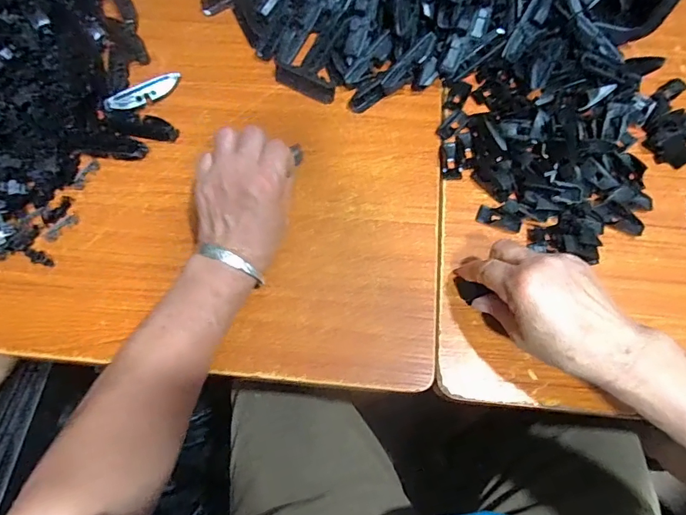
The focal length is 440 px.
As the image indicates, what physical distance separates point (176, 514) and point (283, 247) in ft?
1.64

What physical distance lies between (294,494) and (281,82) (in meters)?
0.43

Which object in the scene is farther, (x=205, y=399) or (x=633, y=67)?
(x=205, y=399)

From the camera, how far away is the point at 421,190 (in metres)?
0.45

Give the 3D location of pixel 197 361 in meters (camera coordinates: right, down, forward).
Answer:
(-0.110, 0.079, 0.335)

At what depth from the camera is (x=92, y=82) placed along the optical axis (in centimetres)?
47.5

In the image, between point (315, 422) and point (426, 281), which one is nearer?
point (426, 281)

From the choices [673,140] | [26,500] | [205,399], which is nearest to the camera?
[26,500]

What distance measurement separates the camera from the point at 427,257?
0.42 meters

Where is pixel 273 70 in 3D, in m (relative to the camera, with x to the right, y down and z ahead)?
(-0.078, -0.210, 0.508)

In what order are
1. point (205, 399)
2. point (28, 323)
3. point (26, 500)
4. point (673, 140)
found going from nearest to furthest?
point (26, 500)
point (28, 323)
point (673, 140)
point (205, 399)

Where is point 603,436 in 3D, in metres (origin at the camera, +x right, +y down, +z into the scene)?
(0.300, 0.206, 0.502)

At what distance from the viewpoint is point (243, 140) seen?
386 mm

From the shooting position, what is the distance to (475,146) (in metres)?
0.46

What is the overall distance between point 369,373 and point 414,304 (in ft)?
0.24

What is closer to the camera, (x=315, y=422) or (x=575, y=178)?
(x=575, y=178)

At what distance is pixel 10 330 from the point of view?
406 mm

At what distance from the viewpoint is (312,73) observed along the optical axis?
494 millimetres

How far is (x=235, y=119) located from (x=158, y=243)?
159 millimetres

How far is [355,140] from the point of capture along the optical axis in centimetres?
47.1

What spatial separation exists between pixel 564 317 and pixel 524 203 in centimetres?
15.4

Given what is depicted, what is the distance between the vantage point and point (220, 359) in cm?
39.0

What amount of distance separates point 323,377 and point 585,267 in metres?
0.23
